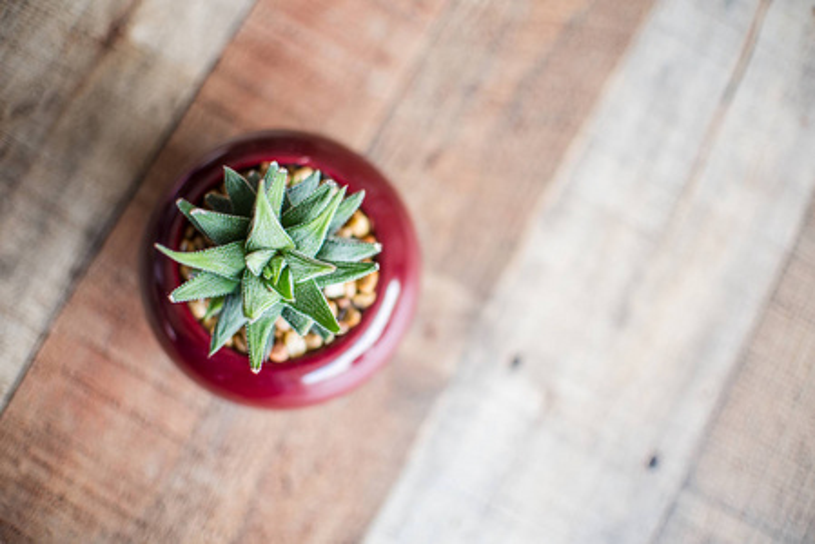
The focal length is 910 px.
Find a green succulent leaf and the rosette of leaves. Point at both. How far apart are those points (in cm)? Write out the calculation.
Green succulent leaf: pixel (211, 258), depth ≈ 29.6 cm
Rosette of leaves: pixel (271, 256), depth ≈ 29.9 cm
Gap across the image ≈ 1.9 cm
Depth gap = 29.9 - 29.6 = 0.3 cm
Distance = sqrt(gap across the image^2 + depth gap^2) = sqrt(1.9^2 + 0.3^2) = 1.9 cm
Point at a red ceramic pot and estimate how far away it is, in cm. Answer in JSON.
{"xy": [316, 363], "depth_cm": 34.7}
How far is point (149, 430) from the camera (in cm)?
41.6
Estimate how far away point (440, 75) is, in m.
0.435
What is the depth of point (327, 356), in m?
0.348
